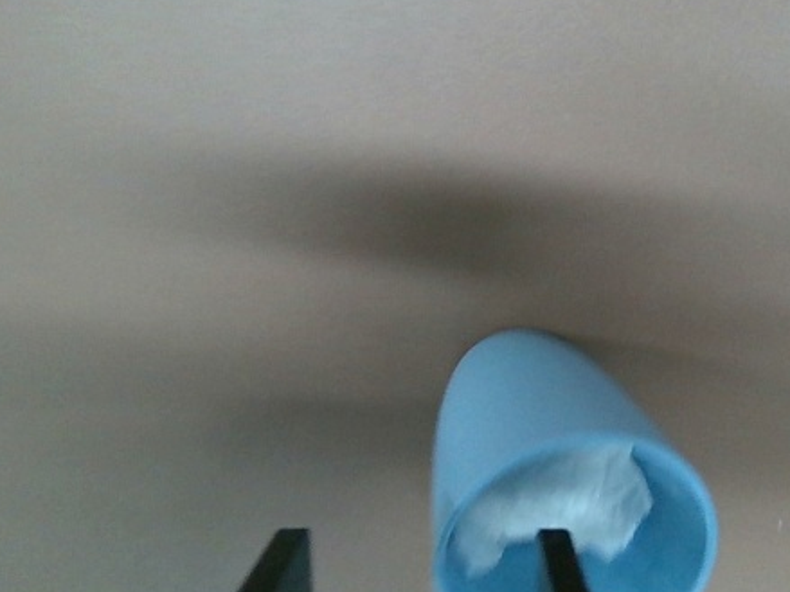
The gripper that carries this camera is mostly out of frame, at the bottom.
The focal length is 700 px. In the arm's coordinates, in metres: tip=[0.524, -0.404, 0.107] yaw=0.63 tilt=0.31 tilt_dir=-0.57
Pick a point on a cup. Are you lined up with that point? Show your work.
Cup: pixel (551, 492)
Where the gripper would land: (404, 343)
Gap right in the picture ≈ 0.045 m
Gap up in the picture ≈ -0.024 m
Picture right, in the arm's axes = (cos(yaw), sin(yaw)) = (cos(0.63), sin(0.63)) = (0.808, 0.589)
Picture up, in the arm's axes = (-sin(yaw), cos(yaw)) = (-0.589, 0.808)
Move = gap right · picture right + gap up · picture up = 0.045 · (0.808, 0.589) + (-0.024) · (-0.589, 0.808) = (0.050, 0.007) m
New position = tip + move = (0.524, -0.404) + (0.050, 0.007) = (0.574, -0.397) m
Length of the move = √(0.050² + 0.007²) = 0.050 m
Lined up (within 0.02 m)? 0.050 ≥ 0.02, so no
